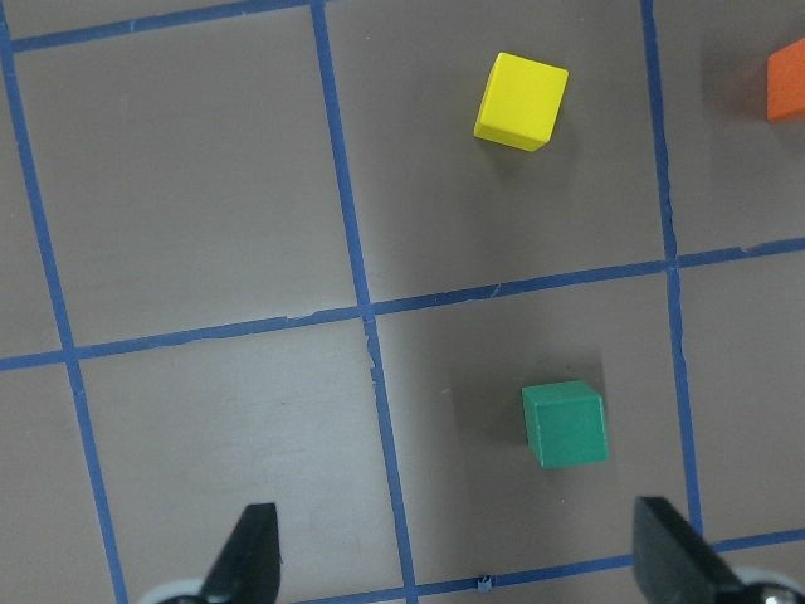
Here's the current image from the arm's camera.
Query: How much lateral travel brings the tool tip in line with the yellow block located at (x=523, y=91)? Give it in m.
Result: Right by 0.065 m
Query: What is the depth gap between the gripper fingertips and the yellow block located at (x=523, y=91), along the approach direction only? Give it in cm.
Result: 25.2 cm
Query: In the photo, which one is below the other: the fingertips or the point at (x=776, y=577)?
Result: The point at (x=776, y=577)
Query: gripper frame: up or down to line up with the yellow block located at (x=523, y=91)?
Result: Up
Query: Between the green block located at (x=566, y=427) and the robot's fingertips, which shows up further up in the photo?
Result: The green block located at (x=566, y=427)
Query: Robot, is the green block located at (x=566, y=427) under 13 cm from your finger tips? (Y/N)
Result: N
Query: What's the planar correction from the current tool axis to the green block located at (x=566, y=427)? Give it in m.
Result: Right by 0.099 m / down by 0.058 m
